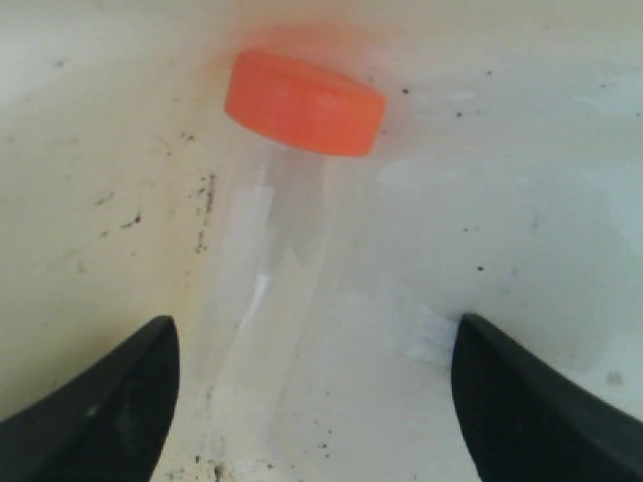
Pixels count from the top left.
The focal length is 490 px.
finger-to-orange-red cap gap (centimeters): 6
